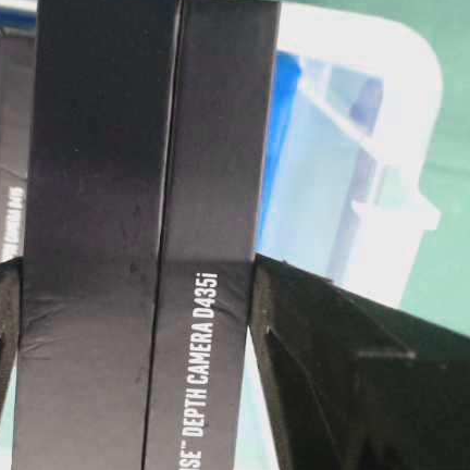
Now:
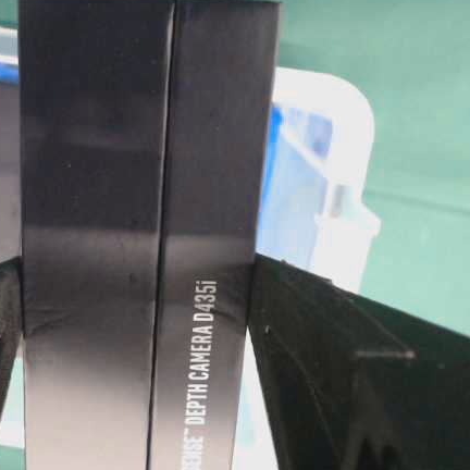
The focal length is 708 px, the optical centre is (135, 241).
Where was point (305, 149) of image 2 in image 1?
[338, 115]
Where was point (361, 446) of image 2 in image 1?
on the gripper
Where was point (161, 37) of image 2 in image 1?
moved
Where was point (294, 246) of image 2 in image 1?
[318, 232]
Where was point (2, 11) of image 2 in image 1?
out of view
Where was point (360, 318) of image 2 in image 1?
on the gripper
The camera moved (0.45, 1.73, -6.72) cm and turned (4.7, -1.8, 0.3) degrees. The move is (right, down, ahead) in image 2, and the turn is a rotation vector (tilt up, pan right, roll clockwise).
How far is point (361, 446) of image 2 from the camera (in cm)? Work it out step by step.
Same point in image 1: it moves with the camera, so can't triangulate
Estimated depth ≈ 9.4 cm
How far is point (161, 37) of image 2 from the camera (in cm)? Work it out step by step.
Same point in image 1: it moved, so can't triangulate
Estimated depth ≈ 12.7 cm
